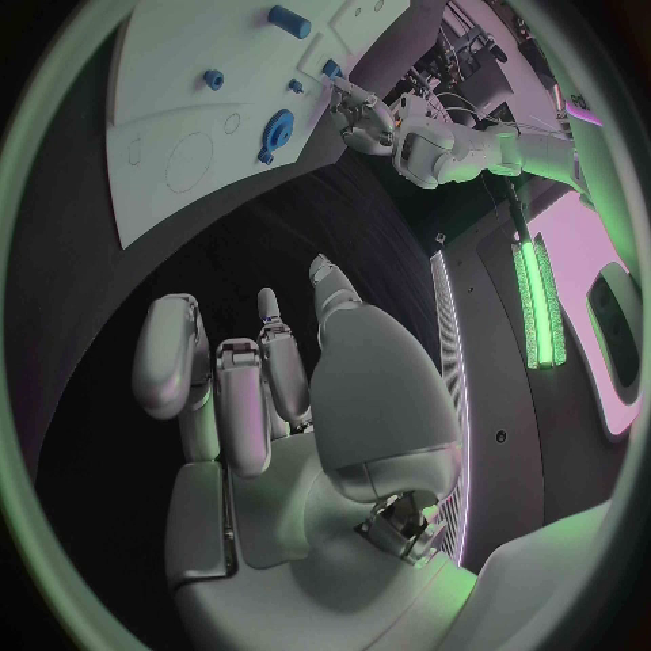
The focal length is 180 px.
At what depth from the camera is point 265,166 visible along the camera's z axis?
0.289 metres

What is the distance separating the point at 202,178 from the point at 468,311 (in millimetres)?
2604

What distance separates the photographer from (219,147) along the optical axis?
16.3 cm

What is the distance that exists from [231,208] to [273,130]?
6.15 inches

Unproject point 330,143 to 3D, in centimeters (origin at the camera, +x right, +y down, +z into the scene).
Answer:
(3.5, -51.0, 52.0)

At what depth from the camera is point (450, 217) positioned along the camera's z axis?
233.7cm

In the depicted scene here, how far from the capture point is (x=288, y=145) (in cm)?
30.3

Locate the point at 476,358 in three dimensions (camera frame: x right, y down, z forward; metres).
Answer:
(1.661, 0.290, 1.506)

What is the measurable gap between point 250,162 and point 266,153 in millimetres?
29

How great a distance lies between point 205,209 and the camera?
0.249 metres

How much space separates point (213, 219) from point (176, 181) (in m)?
0.146

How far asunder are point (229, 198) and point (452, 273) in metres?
3.014

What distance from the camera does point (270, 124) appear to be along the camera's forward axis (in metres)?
0.201

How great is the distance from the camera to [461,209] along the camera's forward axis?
2.190 meters

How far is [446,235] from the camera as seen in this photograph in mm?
2527

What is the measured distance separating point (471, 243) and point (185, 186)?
3344 mm

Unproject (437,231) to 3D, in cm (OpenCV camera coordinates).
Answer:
(196.0, -125.6, 254.1)

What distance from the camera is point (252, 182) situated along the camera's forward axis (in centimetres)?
32.6
